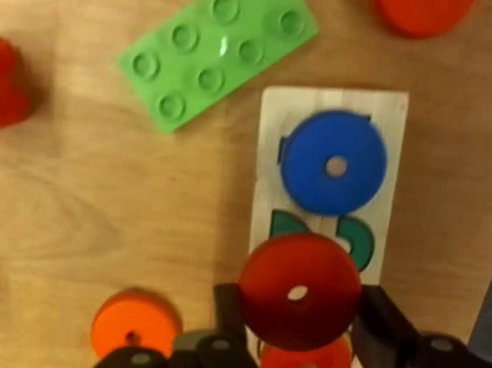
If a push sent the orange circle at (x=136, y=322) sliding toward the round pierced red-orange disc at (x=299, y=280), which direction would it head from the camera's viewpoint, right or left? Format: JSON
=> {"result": "right"}
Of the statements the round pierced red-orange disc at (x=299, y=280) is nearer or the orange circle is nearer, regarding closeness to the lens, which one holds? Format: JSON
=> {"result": "the round pierced red-orange disc is nearer"}
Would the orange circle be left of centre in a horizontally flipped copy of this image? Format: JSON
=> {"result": "no"}
